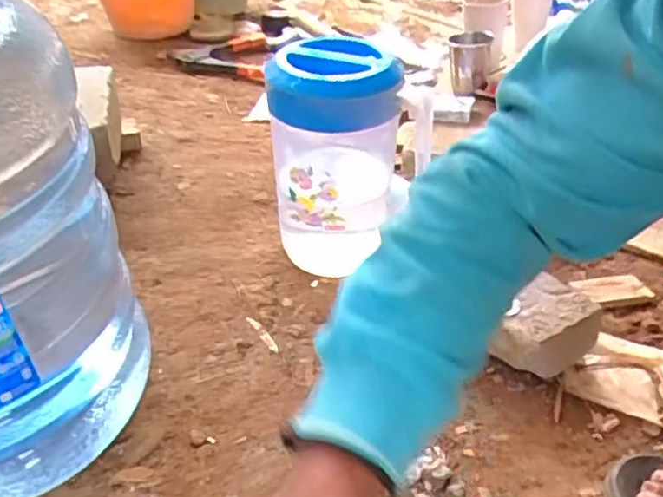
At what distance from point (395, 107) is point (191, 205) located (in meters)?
0.370

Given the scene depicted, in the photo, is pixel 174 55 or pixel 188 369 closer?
pixel 188 369

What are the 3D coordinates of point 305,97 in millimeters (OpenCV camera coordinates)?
(-26, -156, 666)

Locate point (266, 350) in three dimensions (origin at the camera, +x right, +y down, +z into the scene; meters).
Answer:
(-0.070, 0.111, 0.702)

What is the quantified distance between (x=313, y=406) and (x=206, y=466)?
1.035 ft

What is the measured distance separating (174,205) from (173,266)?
0.152 metres

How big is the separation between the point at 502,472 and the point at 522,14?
790 mm

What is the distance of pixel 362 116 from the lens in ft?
2.227

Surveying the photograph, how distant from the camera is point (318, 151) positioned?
0.801m

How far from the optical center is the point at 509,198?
0.313 meters

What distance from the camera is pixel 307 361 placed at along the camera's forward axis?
69.3cm

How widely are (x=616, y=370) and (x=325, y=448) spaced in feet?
1.672

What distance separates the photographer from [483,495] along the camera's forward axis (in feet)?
1.801

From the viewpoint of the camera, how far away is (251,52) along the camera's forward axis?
1.398m

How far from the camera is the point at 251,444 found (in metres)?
0.589

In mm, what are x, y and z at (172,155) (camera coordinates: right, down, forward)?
(-256, -149, 1037)

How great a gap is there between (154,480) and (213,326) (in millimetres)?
204

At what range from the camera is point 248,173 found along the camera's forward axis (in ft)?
3.314

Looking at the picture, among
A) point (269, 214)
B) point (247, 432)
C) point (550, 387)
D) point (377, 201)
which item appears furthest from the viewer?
point (269, 214)

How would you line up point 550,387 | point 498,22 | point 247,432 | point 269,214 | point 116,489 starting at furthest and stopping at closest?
point 498,22
point 269,214
point 550,387
point 247,432
point 116,489

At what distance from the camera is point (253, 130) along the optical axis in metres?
1.131

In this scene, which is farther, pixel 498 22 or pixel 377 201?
pixel 498 22
